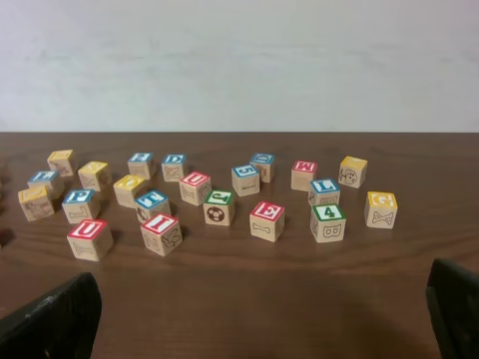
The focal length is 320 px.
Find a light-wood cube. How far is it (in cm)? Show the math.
Location: (91, 240)
Edge pixels: (84, 219), (97, 260)
Span in pixels = √((97 - 84)² + (260 - 219)²) = 43 px
Real span ≈ 4.7 cm
Depth = focal length · real span / span in pixels = 320 · 4.7 / 43 = 35.0 cm
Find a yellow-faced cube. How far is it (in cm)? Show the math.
Location: (352, 171)
Edge pixels: (349, 185), (356, 158)
Span in pixels = √((356 - 349)² + (185 - 158)²) = 28 px
Real span ≈ 3.9 cm
Depth = focal length · real span / span in pixels = 320 · 3.9 / 28 = 44.6 cm
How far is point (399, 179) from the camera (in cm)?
46.5
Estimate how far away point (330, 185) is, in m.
0.40
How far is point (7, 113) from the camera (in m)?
0.64
